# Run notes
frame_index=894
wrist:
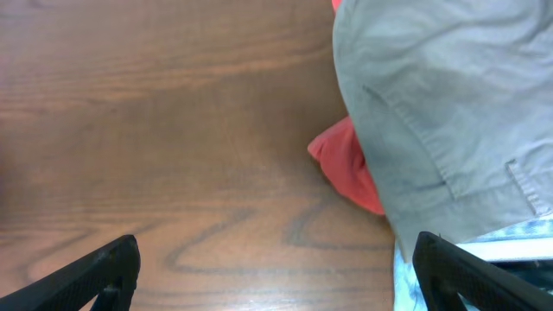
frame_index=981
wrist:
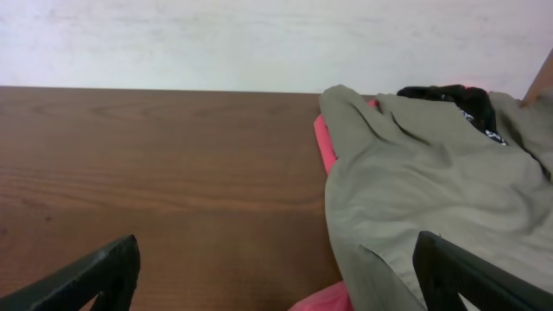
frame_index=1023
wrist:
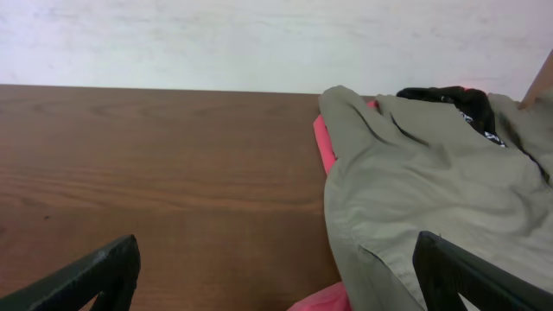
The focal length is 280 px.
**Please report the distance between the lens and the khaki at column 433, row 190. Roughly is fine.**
Roughly 32cm.

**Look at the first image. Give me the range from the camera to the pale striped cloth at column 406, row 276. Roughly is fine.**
Roughly 25cm.

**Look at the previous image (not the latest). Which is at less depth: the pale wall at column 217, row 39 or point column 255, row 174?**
Point column 255, row 174 is closer.

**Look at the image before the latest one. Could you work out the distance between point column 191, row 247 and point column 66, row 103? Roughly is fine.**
Looks like 45cm.

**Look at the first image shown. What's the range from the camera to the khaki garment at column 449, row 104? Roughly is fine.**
That's 27cm.

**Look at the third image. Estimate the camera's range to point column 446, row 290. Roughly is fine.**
The depth is 8cm.

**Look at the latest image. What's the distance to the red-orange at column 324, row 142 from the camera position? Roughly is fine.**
Approximately 43cm.

